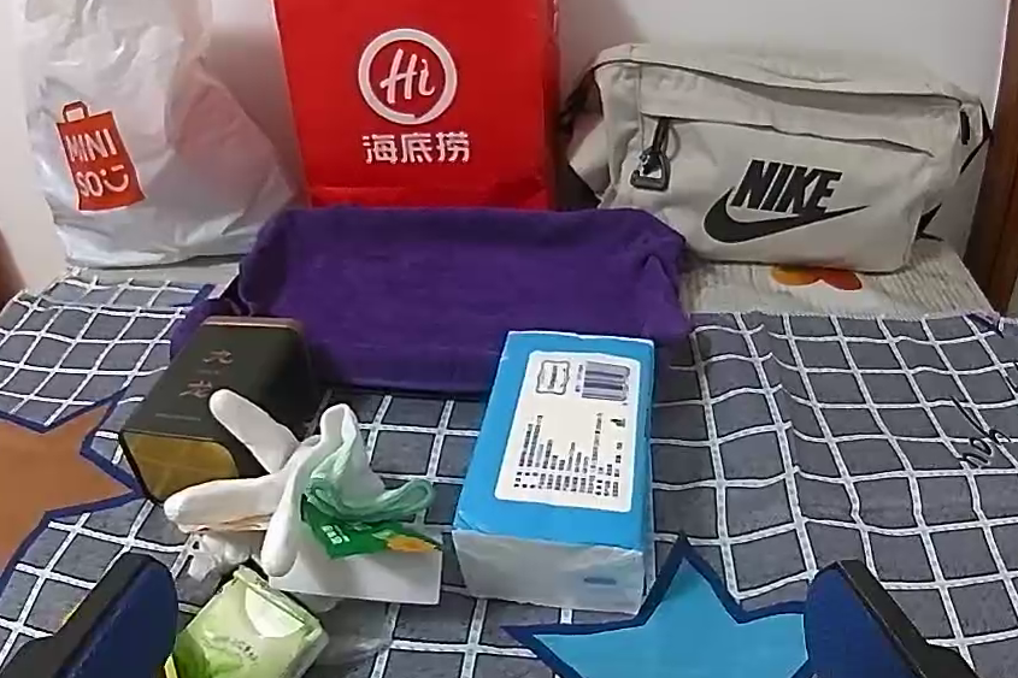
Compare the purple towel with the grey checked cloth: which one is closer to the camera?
The grey checked cloth.
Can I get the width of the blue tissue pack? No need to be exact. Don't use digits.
Nine centimetres.
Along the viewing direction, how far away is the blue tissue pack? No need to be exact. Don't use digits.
Thirty-four centimetres.
